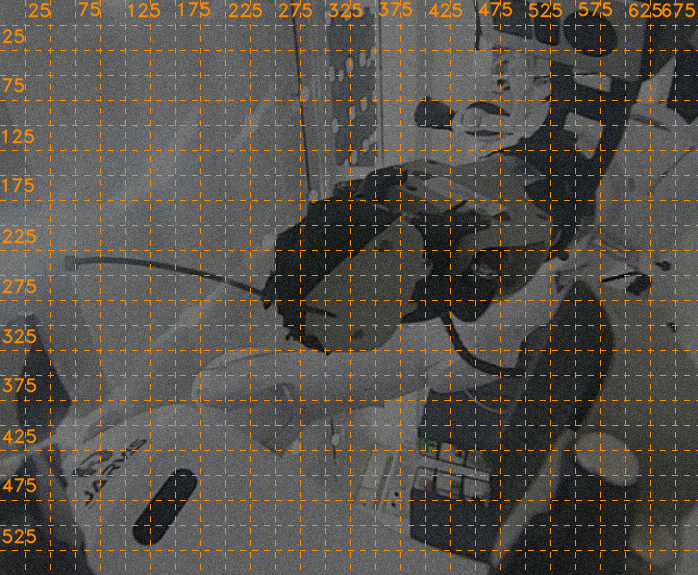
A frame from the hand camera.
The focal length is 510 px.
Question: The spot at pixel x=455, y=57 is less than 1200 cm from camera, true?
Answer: Yes.

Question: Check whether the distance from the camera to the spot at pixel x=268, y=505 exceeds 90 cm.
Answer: No.

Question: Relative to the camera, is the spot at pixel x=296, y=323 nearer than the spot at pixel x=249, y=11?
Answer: Yes.

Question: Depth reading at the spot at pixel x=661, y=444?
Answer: 8.2 cm.

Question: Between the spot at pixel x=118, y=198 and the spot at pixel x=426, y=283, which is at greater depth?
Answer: The spot at pixel x=118, y=198.

